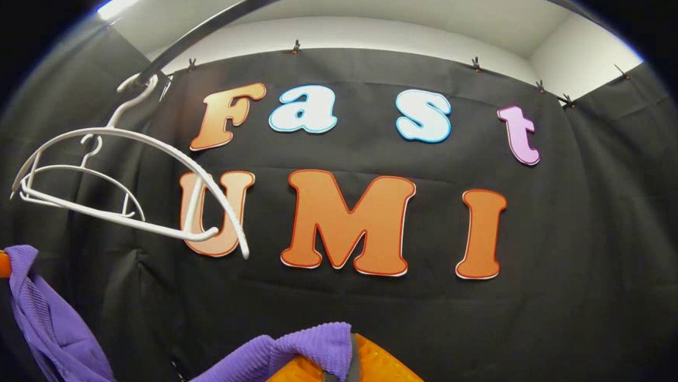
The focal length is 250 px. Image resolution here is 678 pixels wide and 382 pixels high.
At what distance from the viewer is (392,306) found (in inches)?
25.02

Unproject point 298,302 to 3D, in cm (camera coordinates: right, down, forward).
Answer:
(-12.5, 37.7, 66.5)

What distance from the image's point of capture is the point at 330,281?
0.666m

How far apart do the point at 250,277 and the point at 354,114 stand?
2.228 ft

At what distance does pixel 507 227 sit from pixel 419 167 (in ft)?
1.222

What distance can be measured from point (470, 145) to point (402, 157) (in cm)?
25.5

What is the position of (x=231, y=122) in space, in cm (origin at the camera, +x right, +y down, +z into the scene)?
(-38.9, -30.1, 82.8)

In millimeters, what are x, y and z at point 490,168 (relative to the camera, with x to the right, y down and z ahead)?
(496, -104, 712)

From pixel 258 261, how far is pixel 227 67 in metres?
0.970

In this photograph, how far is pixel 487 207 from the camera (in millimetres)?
681

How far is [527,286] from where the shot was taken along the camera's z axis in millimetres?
618

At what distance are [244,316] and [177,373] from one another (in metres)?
0.677

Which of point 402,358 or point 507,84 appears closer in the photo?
point 402,358

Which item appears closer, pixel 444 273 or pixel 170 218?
pixel 444 273

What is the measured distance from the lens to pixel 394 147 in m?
0.739

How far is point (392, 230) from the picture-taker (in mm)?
676

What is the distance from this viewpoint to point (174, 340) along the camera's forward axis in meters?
0.696

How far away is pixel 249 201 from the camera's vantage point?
0.729 metres

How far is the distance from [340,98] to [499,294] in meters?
0.919

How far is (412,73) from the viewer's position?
0.836m
